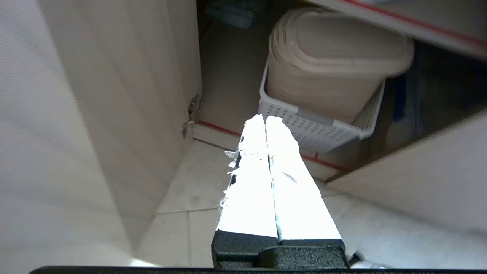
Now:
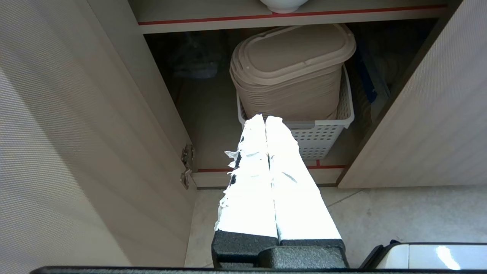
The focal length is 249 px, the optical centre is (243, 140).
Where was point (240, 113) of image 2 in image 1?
[262, 85]
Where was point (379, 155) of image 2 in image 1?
[379, 175]
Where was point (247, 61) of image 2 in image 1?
[293, 36]
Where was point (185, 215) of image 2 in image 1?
[174, 162]
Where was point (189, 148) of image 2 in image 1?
[198, 98]
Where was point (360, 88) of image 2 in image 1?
[389, 101]
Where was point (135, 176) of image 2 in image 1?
[140, 121]
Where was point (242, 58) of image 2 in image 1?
[289, 30]
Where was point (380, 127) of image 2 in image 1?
[396, 154]
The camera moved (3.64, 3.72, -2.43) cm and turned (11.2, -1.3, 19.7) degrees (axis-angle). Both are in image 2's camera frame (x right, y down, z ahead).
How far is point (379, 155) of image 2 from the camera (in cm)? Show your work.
In image 1: (379, 175)
Lens distortion: small
Without the rotation = (379, 175) rotated by (-11.2, 1.3, -19.7) degrees = (403, 174)
Parallax in x = 403 − 379 = 24 px
Pixels from centre = 403 − 243 = 160 px
Depth = (focal length × move right − pixels from centre × move ahead) / parallax = (249 × 3.64 − 160 × (-2.43)) / 24 = (906.36 − (-388.8)) / 24 = 1295.16 / 24 = 54.0 cm
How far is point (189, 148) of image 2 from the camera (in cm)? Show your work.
In image 1: (198, 98)
Lens distortion: small
Without the rotation = (198, 98) rotated by (-11.2, 1.3, -19.7) degrees = (201, 163)
Parallax in y = 163 − 148 = 15 px
Pixels from centre = 163 − 140 = 23 px
Depth = (focal length × move down − pixels from centre × move ahead) / parallax = (249 × 3.72 − 23 × (-2.43)) / 15 = (926.28 − (-55.89)) / 15 = 982.17 / 15 = 65.5 cm
